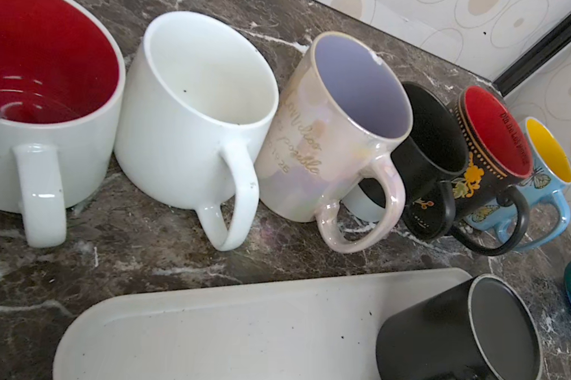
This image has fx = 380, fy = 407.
Query: Treating the picture as a map oriented with south at the top, which is further south: the handle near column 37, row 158 or the squat cream mug near column 11, row 69?
Result: the squat cream mug
Query: On which side should I place a label so it stays clear of the handle, left or right?
Result: right
Query: If a cover slid in from the right edge of the image, would the handle be hidden after or before the black mug near column 462, row 336?
Result: after
Query: If the image were flipped horizontally, which would be further left, the black mug near column 462, row 336 or the squat cream mug near column 11, row 69?
Result: the black mug
Query: Comparing closeness to the camera, which of these claims is accurate: the black mug near column 462, row 336 is nearer or the handle is nearer?
Result: the handle is nearer
Query: Before grasping, the arm should get the squat cream mug near column 11, row 69 into the image centre. Should the camera yaw right or left?
Result: left
